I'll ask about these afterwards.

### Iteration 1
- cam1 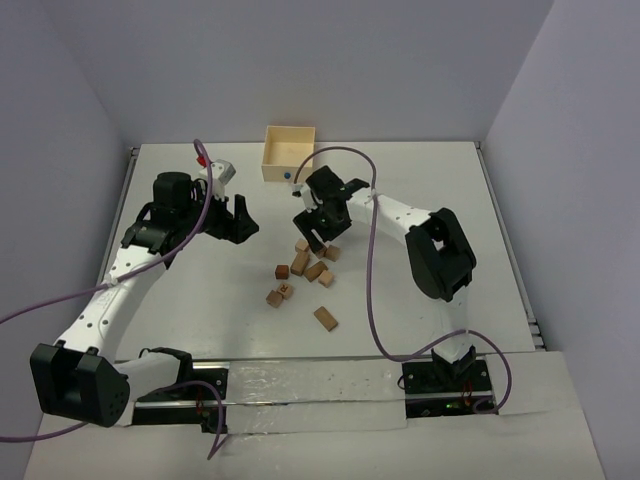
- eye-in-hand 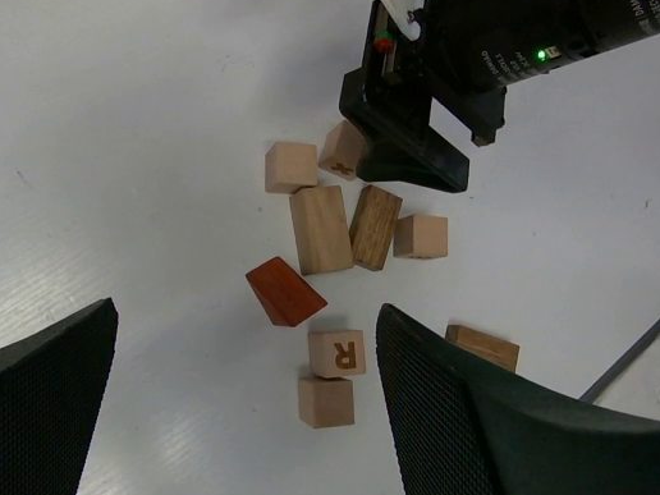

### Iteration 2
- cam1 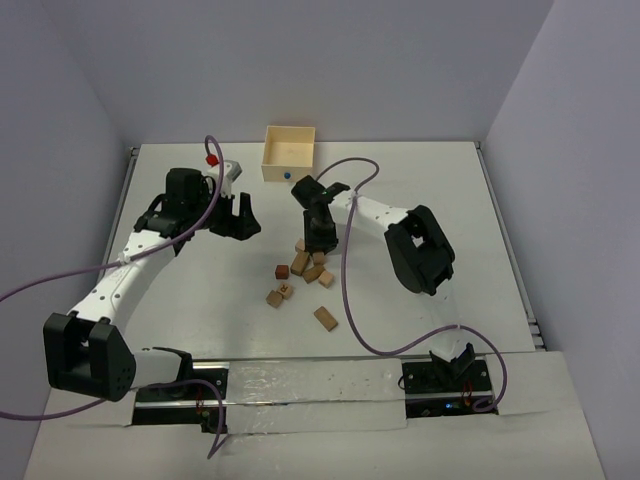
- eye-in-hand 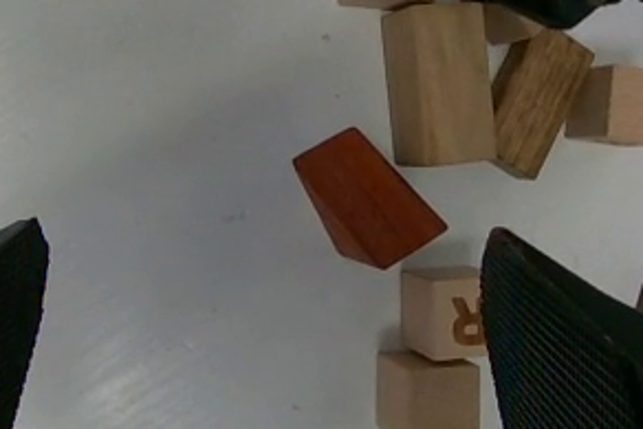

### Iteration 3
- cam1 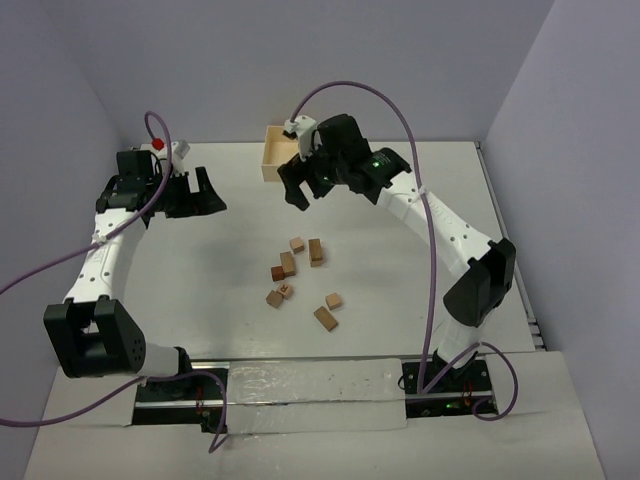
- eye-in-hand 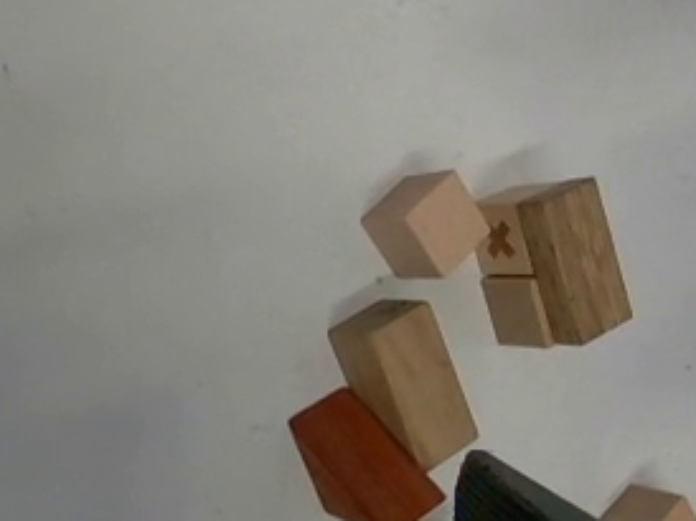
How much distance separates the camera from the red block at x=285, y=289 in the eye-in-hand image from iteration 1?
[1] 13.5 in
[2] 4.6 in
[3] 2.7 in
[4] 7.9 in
1
